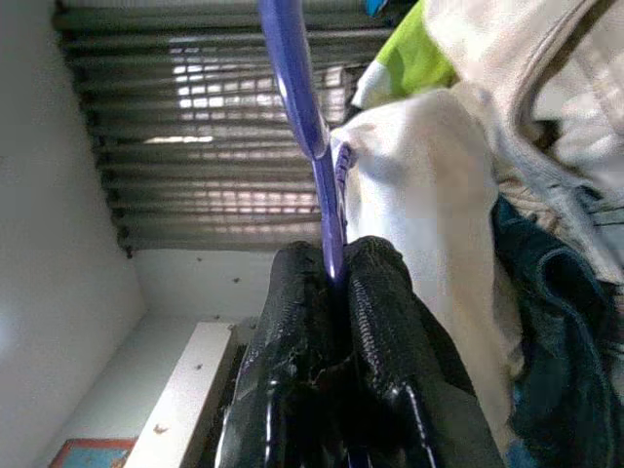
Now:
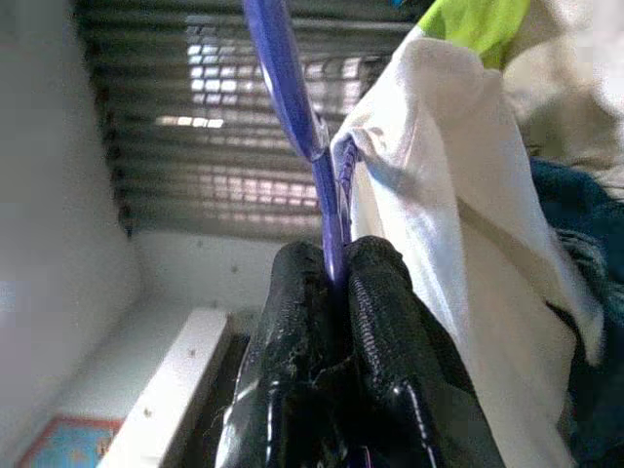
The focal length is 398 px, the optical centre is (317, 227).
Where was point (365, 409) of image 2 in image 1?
on the gripper
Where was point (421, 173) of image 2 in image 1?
hidden
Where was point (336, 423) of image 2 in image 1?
on the gripper
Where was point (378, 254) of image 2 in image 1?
on the gripper
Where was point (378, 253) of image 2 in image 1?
on the gripper
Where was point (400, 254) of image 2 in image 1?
on the gripper
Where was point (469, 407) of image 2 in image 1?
on the gripper
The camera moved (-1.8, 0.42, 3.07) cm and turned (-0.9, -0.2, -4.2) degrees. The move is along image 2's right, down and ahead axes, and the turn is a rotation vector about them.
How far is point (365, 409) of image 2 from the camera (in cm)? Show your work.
Same point in image 1: it moves with the camera, so can't triangulate
Depth ≈ 6.2 cm
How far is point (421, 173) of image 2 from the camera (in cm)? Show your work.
Same point in image 1: hidden, so can't triangulate
Depth ≈ 12.1 cm
